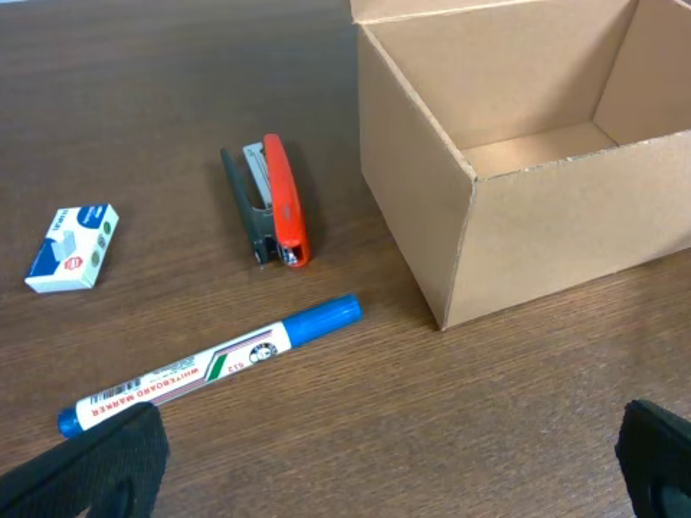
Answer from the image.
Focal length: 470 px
fingertips nearer the blue-capped marker at (222, 360) or the box at (585, 124): The blue-capped marker.
